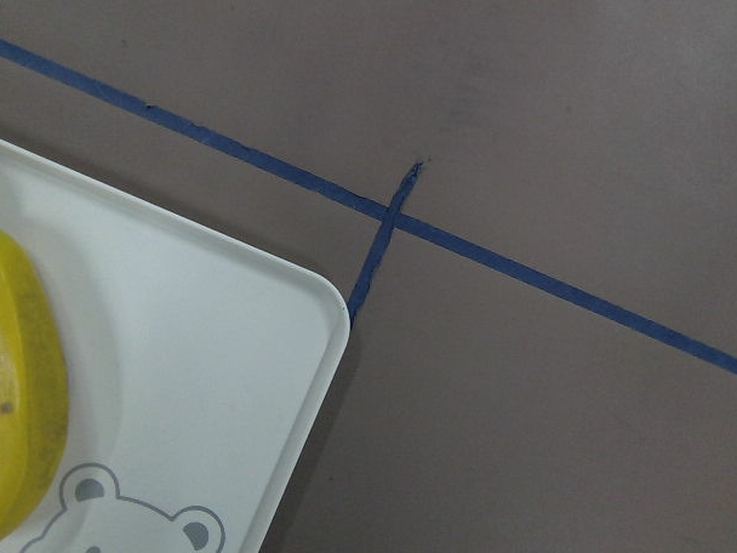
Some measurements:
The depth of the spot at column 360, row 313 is 0.352 metres.
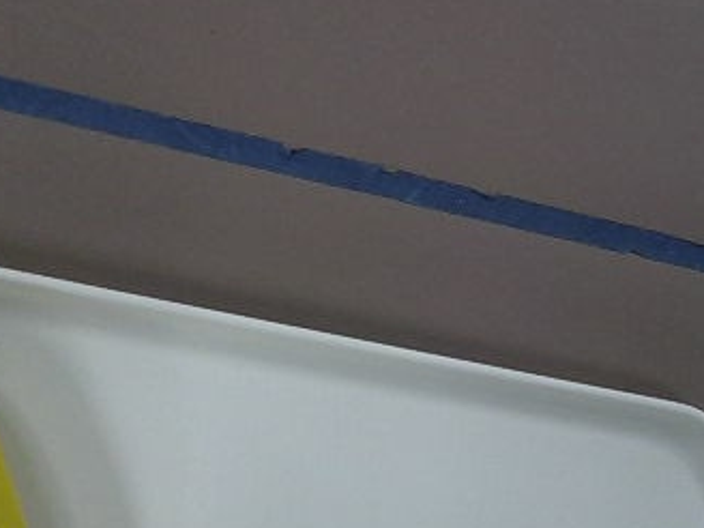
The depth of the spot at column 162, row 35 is 0.322 metres.
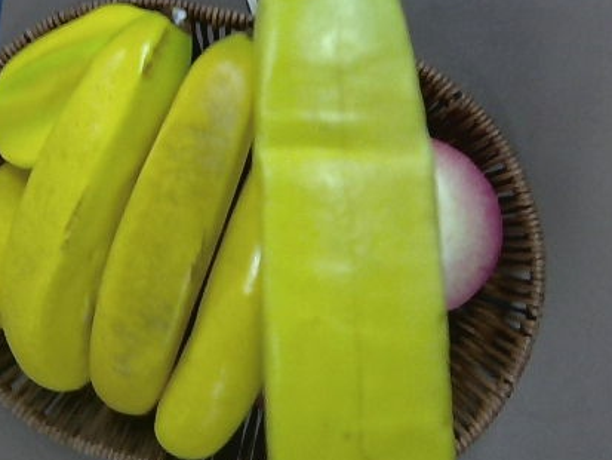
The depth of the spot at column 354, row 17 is 0.131 metres.
